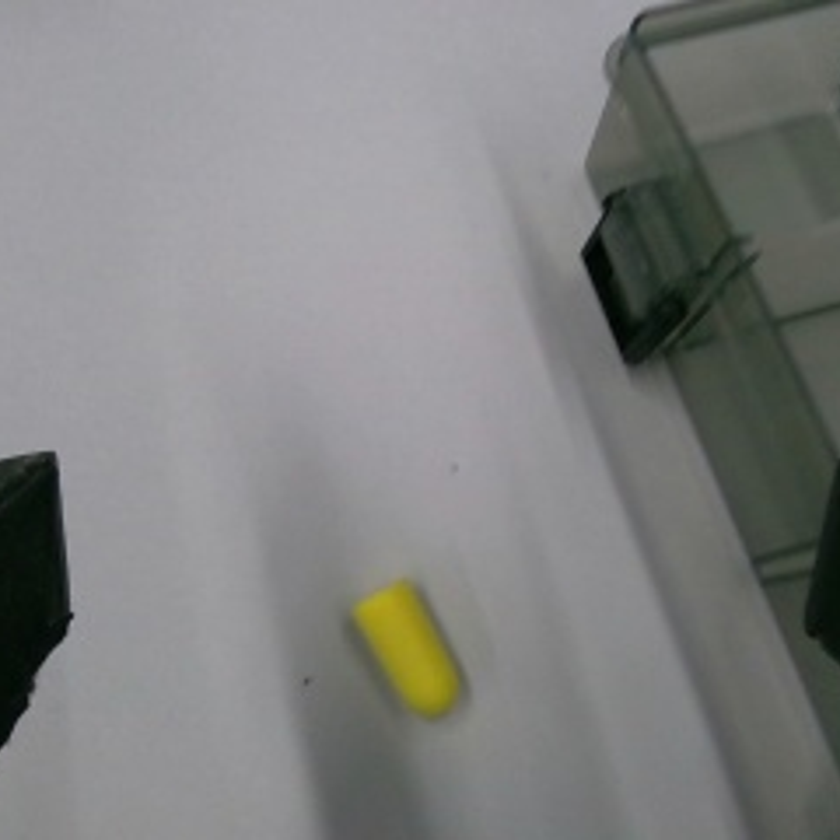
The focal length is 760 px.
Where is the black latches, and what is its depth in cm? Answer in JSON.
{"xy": [628, 274], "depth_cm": 14.1}
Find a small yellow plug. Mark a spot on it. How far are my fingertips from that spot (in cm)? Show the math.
Where the fingertips would meet: pixel (419, 464), depth ≈ 11.2 cm
Small yellow plug: pixel (407, 649), depth ≈ 13.6 cm
Forward = object depth - fingertip depth = 13.6 - 11.2 = 2.4 cm
Right of the fingertips ≈ 0.0 cm
Down from the fingertips ≈ 3.5 cm
Total distance = √(forward² + right² + down²) = √(2.4² + 0.0² + 3.5²) = 4.2 cm
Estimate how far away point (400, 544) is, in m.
0.15
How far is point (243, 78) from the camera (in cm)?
19.0
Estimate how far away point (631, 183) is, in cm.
13.5
